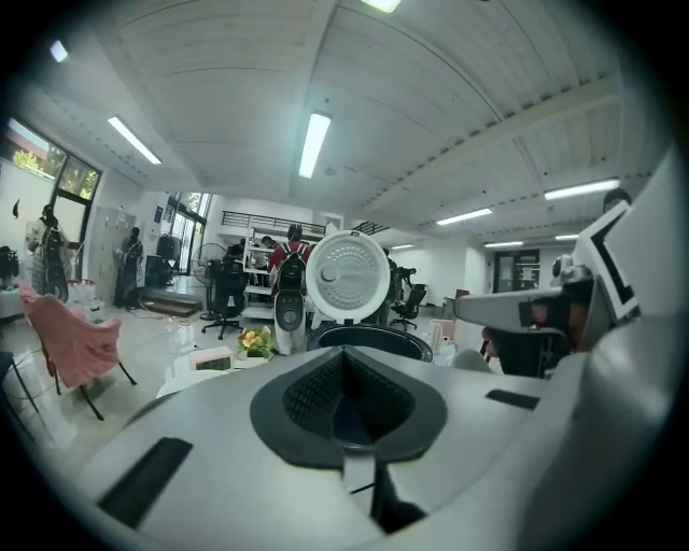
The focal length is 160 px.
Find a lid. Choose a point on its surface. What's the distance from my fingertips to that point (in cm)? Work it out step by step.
Where the fingertips would meet: pixel (353, 344), depth ~ 11.0 cm
Lid: pixel (348, 268), depth ~ 48.5 cm
Forward = object depth - fingertip depth = 48.5 - 11.0 = 37.5 cm
Right of the fingertips ~ 0.8 cm
Down from the fingertips ~ -5.8 cm
Straight-line distance = sqrt(forward**2 + right**2 + down**2) = sqrt(37.5**2 + 0.8**2 + (-5.8)**2) = 38.0 cm
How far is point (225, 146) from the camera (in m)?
1.817
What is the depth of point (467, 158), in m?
1.608
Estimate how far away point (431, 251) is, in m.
5.328
